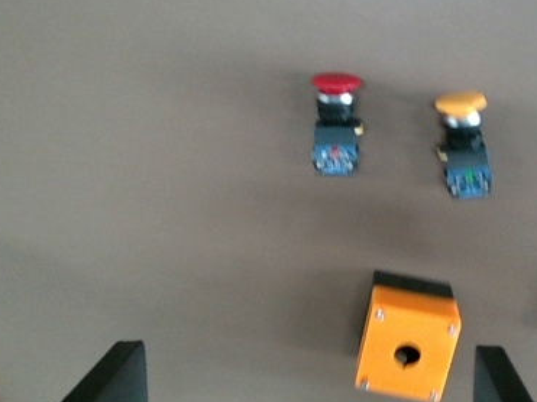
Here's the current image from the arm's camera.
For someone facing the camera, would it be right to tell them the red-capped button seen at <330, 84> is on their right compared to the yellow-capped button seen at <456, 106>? Yes.
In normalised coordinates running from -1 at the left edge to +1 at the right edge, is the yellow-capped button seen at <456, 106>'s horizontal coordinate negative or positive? Positive.
